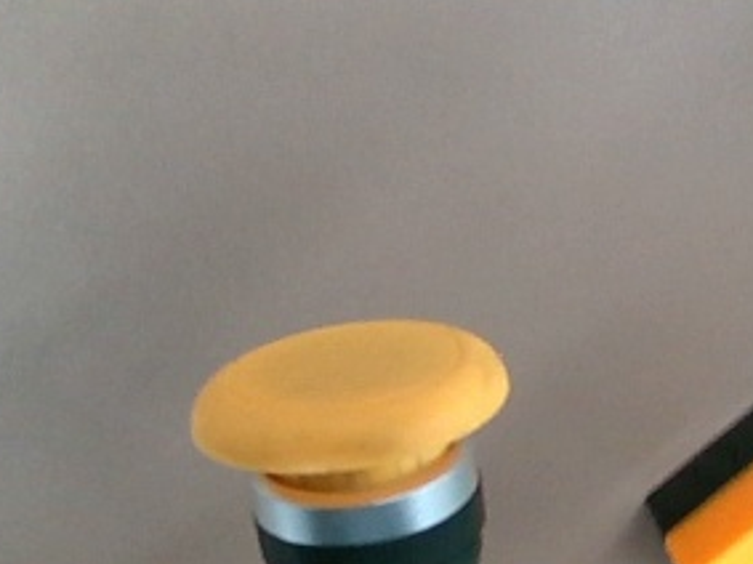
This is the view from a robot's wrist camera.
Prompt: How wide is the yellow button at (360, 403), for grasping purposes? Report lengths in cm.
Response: 3.9

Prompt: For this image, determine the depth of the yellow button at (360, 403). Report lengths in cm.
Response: 12.4

